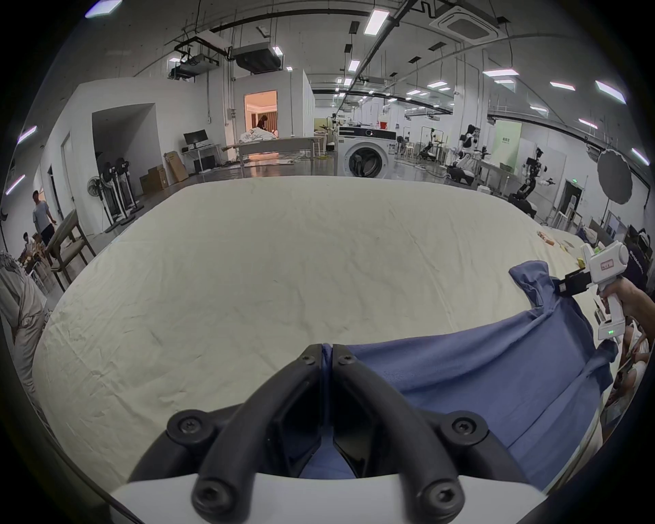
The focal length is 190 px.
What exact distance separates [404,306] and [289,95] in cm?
698.7

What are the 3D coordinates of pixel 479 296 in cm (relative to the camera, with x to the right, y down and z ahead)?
(26.1, 5.8, 26.5)

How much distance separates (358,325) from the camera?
23.4 centimetres

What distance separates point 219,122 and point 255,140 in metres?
4.793

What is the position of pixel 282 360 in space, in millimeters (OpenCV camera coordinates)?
(-50, 109, 195)

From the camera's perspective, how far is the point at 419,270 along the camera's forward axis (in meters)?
0.317

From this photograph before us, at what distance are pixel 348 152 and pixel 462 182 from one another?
3813mm

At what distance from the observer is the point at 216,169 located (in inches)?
179.76

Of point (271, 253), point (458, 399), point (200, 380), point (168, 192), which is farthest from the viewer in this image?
point (168, 192)

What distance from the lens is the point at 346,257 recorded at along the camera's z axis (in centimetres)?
34.4

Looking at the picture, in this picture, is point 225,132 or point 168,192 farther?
point 225,132

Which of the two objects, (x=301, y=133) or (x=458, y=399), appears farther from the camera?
(x=301, y=133)

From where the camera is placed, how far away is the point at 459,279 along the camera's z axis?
29.8cm

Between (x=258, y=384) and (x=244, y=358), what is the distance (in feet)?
0.120

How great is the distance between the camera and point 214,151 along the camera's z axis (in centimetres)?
464.0

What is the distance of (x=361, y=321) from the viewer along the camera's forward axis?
0.237 meters

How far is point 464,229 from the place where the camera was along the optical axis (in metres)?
0.464

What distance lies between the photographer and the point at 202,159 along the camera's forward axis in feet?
13.832

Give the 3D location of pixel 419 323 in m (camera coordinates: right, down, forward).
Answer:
(0.123, 0.082, 0.232)

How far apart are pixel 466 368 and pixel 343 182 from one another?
0.764m

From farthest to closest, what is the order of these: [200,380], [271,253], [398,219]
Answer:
[398,219] → [271,253] → [200,380]

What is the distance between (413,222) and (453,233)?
115mm

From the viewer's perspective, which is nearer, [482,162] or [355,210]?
[355,210]
